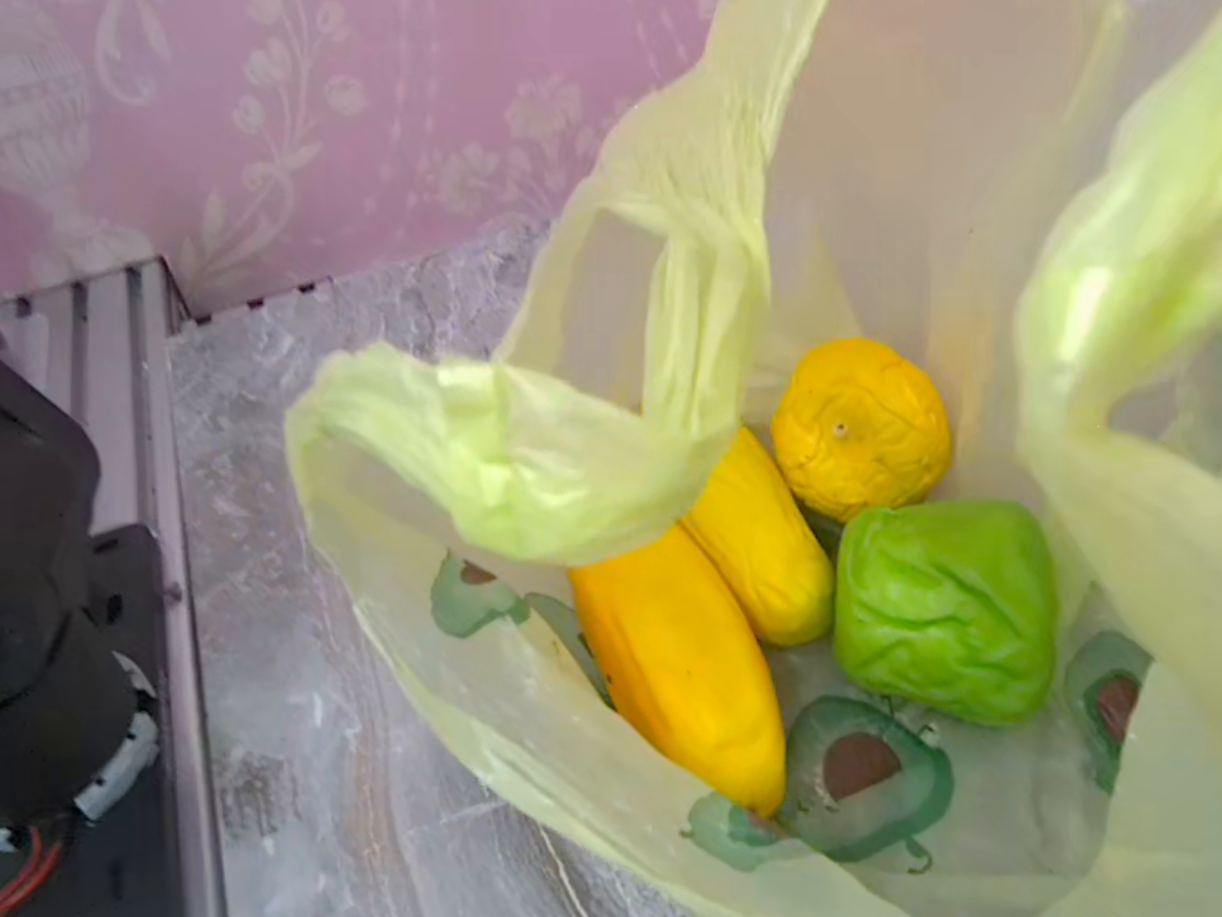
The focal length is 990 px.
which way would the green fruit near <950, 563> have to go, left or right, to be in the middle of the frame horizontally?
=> left
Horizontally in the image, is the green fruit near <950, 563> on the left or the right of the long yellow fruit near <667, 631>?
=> right
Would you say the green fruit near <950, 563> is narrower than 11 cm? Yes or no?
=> yes
